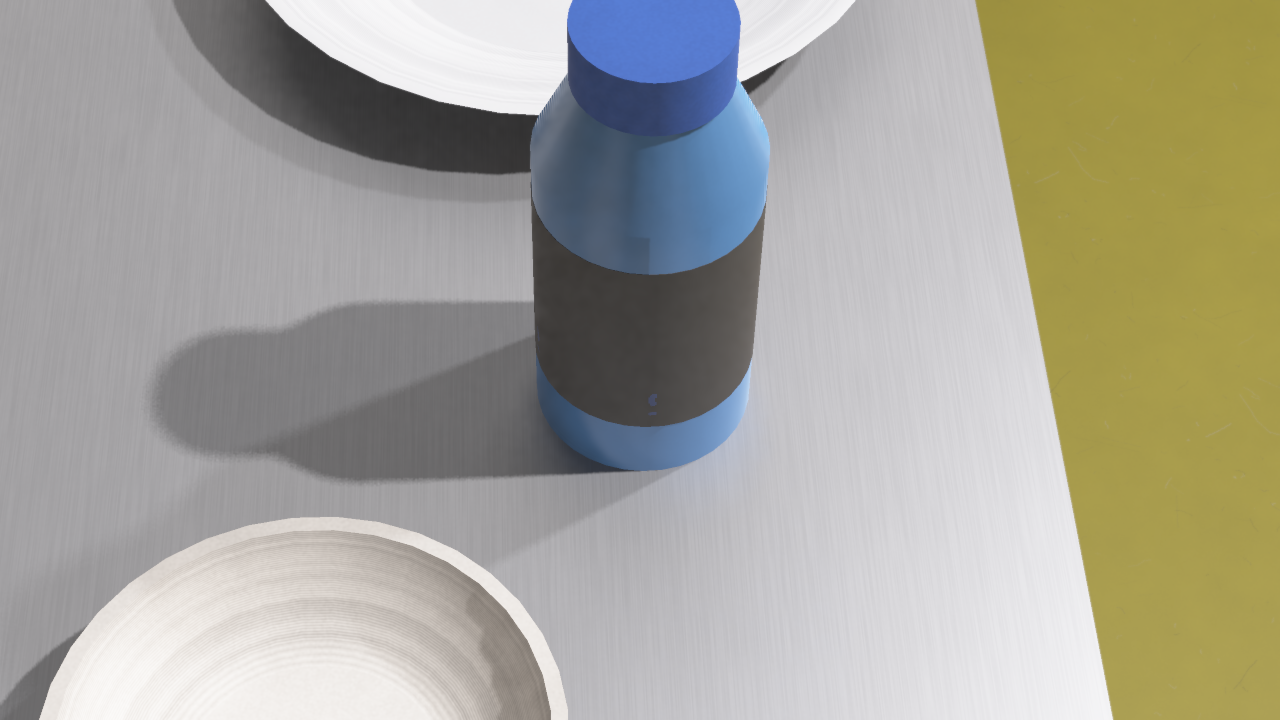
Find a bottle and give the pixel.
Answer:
(647, 233)

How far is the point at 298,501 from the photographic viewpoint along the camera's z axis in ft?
1.55

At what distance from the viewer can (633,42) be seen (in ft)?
1.33

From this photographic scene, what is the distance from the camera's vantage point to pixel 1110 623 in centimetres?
102.2

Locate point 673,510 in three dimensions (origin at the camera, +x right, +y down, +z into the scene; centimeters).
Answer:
(0.7, 3.0, 47.2)

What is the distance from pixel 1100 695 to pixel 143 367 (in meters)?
0.20

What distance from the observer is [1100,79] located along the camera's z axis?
4.014 feet

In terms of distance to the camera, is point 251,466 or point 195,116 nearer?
point 251,466

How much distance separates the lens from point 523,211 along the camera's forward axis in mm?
520

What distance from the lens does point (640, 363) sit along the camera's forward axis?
1.477 ft

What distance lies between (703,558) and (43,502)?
0.13 meters

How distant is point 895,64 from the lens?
1.804 feet

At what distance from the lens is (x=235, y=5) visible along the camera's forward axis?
558 millimetres

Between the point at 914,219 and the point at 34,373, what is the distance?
190mm

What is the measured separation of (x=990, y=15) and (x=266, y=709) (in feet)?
2.91

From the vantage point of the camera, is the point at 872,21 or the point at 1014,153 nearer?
the point at 872,21

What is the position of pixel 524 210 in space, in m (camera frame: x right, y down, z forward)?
(-0.025, -0.033, 0.520)

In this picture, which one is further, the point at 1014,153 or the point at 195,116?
the point at 1014,153
